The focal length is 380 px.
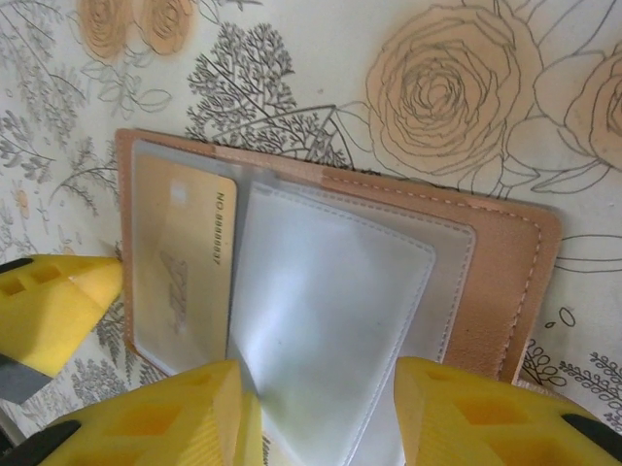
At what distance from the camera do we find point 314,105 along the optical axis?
11.0 cm

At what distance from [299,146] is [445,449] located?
0.282 ft

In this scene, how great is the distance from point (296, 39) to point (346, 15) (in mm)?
17

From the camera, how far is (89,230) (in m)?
0.194

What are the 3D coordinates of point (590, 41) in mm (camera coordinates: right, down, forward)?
(55, -38, 74)

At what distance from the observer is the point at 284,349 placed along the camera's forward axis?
0.414 feet

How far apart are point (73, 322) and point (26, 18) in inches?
6.11

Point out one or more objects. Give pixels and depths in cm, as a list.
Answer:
- sleeved card (186, 263): 14.8 cm
- lifted empty sleeve leaf (321, 311): 11.6 cm
- card holder (505, 282): 8.9 cm

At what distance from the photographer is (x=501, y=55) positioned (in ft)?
0.271

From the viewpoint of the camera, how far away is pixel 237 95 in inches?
4.92

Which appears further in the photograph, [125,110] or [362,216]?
[125,110]

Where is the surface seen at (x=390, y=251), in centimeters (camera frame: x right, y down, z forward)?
(2.0, 0.5, 10.2)

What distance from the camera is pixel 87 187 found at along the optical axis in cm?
18.8

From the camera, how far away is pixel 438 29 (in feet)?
0.290

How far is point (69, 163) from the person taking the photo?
193mm

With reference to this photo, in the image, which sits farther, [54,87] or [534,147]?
[54,87]

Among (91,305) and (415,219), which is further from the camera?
(91,305)

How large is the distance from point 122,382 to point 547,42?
0.758 feet
